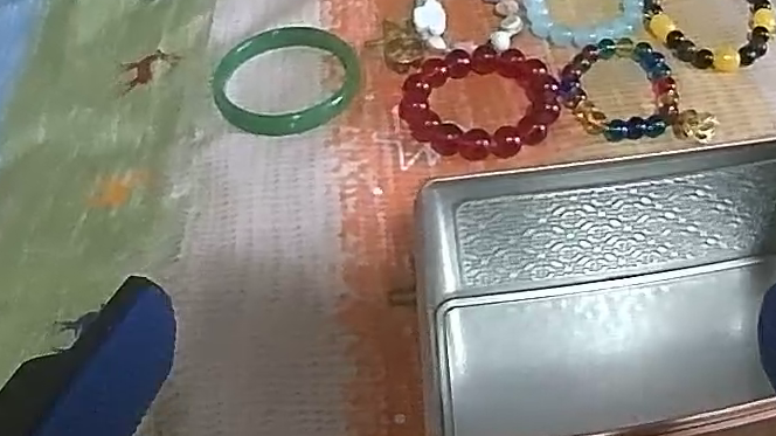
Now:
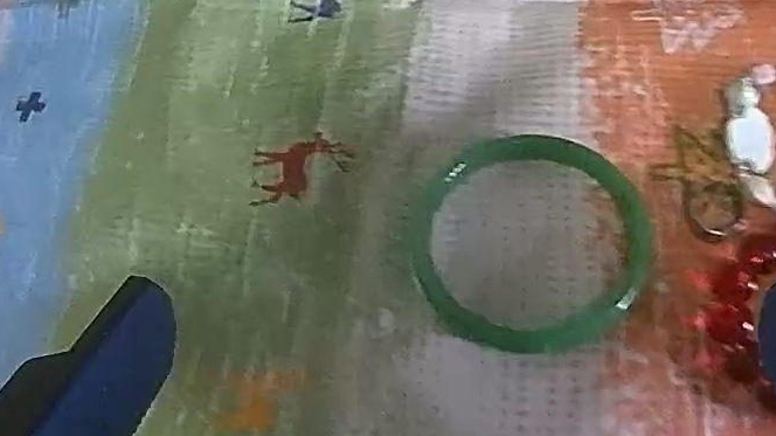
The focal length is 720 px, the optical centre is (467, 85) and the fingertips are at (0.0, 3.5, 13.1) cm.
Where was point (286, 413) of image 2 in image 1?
[137, 192]
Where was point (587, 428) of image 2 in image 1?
[319, 165]
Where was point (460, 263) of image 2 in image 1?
[244, 98]
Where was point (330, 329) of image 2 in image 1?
[164, 147]
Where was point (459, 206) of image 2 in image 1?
[244, 71]
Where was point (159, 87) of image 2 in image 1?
[56, 45]
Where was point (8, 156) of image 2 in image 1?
out of view
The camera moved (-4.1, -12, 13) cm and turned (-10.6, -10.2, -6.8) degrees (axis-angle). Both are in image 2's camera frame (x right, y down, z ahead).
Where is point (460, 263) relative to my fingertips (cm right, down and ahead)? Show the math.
In image 1: (244, 98)
Lens distortion: small
With the camera's turn undone = (244, 98) rotated by (10.6, 10.2, 6.8) degrees = (384, -53)
Parallax in y = -53 - 263 = -316 px
Pixels from centre = -53 - 85 = -138 px
Depth = (focal length * move down - pixels from centre * move ahead) / parallax = (720 * (-12) - (-138) * 13) / (-316) = (-8640 - (-1794)) / (-316) = -6846 / (-316) = 21.7 cm
Right of the camera = (x - centre x) * depth / focal length = (460 - 467) * 21.7 / 720 = -0.2 cm
Down from the camera = (y - centre y) * depth / focal length = (263 - 85) * 21.7 / 720 = 5.4 cm
Offset = (right, down, depth) - fingertips = (-0.2, 5.4, 21.7) - (0.0, 3.5, 13.1) = (-0.2, 1.9, 8.6) cm
Between the fingers? no
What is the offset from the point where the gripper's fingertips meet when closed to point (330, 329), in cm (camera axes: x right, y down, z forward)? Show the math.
In image 1: (164, 147)
Lens distortion: significant, but it mostly cancels in the depth
With the camera's turn undone = (164, 147) rotated by (10.6, 10.2, 6.8) degrees = (307, -14)
Parallax in y = -14 - 329 = -343 px
Pixels from centre = -14 - 85 = -99 px
Depth = (focal length * move down - pixels from centre * move ahead) / parallax = (720 * (-12) - (-99) * 13) / (-343) = (-8640 - (-1287)) / (-343) = -7353 / (-343) = 21.4 cm
Right of the camera ~ -4.3 cm
Down from the camera ~ 7.6 cm
Offset = (right, down, depth) - fingertips = (-4.3, 7.6, 21.4) - (0.0, 3.5, 13.1) = (-4.3, 4.1, 8.3) cm
Between the fingers? no
